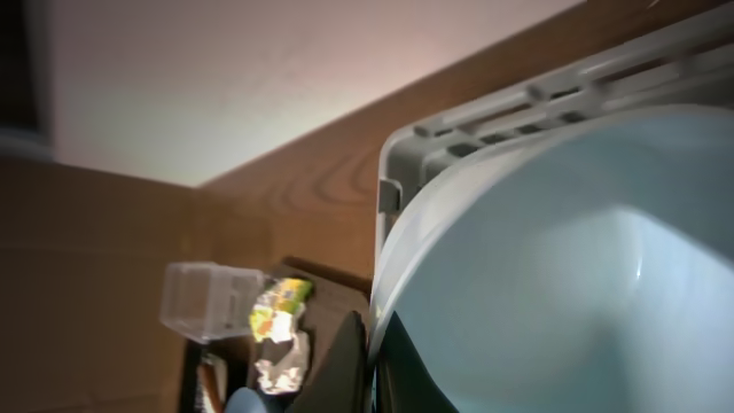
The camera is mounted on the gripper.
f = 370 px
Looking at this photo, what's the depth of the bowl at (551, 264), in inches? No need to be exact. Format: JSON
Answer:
{"answer_in": 5}
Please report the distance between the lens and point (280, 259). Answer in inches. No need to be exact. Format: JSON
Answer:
{"answer_in": 25}
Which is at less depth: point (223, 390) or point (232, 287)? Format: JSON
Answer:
{"answer": "point (232, 287)"}
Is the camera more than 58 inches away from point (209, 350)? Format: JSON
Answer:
{"answer": false}
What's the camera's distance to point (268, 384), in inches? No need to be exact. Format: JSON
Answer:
{"answer_in": 20}
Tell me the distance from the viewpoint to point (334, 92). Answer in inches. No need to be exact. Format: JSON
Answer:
{"answer_in": 19}
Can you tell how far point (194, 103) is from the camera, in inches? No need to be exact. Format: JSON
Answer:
{"answer_in": 22}
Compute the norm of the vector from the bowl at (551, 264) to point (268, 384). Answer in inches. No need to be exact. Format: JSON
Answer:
{"answer_in": 19}
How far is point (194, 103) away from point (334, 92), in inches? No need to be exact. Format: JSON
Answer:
{"answer_in": 9}
